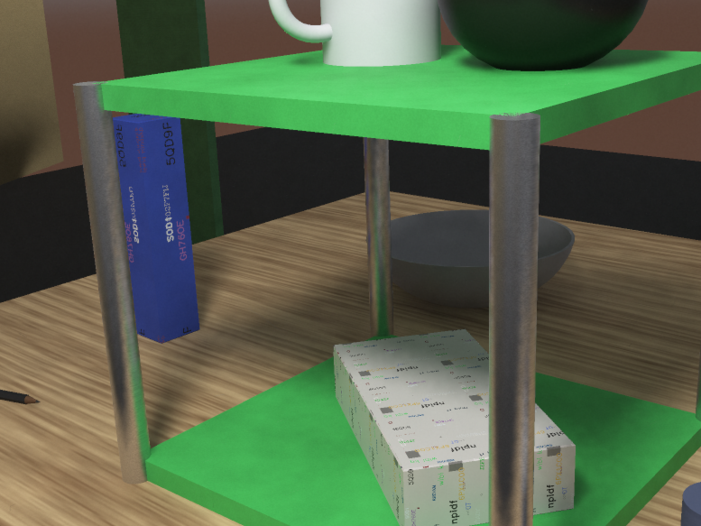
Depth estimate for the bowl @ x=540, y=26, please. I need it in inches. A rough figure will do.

About 18 in.

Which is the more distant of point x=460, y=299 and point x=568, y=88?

Point x=460, y=299.

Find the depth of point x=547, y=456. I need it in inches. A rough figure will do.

About 20 in.

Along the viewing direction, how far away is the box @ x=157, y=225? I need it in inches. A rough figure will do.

About 31 in.

